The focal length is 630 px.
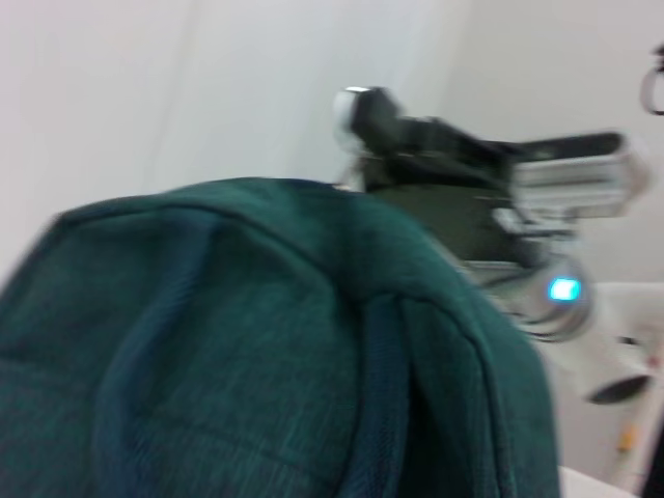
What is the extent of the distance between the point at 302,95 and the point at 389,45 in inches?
11.97

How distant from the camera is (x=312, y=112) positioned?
927 mm

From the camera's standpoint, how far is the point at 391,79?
3.837ft

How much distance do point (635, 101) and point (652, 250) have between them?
0.323 metres

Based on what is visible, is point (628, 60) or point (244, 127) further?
point (628, 60)

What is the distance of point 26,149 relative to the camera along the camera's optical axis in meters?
0.495

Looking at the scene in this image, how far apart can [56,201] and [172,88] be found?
0.552ft

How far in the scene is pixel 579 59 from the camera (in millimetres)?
1383

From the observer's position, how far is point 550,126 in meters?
1.395

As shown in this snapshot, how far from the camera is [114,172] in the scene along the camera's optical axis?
594mm

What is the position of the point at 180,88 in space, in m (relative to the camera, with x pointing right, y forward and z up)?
(-0.146, 0.641, 0.165)

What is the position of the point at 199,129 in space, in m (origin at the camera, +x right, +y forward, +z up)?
(-0.137, 0.692, 0.134)

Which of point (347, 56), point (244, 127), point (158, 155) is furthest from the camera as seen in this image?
point (347, 56)

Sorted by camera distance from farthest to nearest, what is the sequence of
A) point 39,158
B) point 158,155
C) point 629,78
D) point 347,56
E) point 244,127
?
point 629,78 → point 347,56 → point 244,127 → point 158,155 → point 39,158

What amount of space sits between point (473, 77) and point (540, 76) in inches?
5.56

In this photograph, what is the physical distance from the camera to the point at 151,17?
22.59 inches

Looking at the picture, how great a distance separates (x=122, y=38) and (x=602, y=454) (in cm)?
130.7

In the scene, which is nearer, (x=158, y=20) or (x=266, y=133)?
(x=158, y=20)

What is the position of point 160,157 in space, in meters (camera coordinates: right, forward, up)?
(-0.168, 0.646, 0.097)

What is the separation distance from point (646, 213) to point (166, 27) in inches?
45.37

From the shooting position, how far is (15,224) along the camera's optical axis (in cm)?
50.9

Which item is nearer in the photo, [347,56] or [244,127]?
[244,127]

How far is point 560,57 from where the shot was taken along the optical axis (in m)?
1.389
